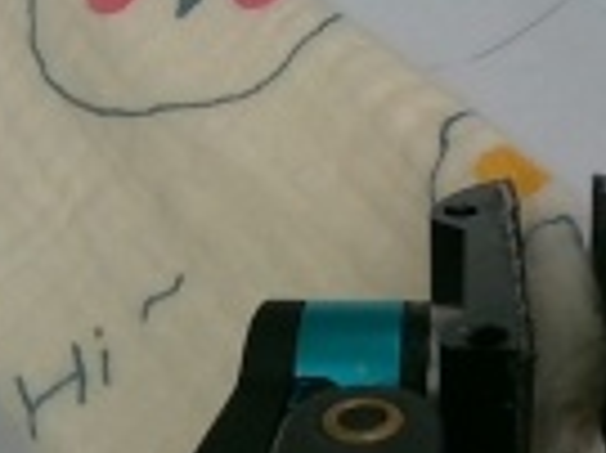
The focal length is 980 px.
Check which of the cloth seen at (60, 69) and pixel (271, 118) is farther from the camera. cloth seen at (60, 69)
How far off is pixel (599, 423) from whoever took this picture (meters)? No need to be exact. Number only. 0.09
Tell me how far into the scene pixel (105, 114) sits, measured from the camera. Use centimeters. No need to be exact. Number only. 13
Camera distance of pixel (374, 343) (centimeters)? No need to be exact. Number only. 8
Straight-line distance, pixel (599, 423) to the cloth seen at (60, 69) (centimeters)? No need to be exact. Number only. 9
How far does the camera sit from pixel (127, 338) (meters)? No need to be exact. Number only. 0.13
